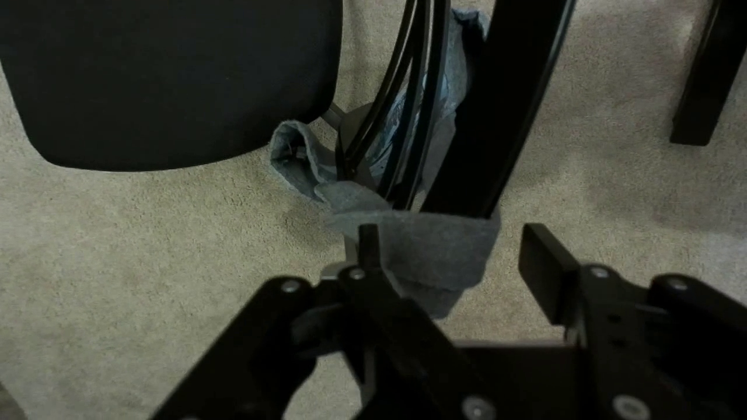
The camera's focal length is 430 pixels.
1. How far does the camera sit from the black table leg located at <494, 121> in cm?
Roughly 14.9 centimeters
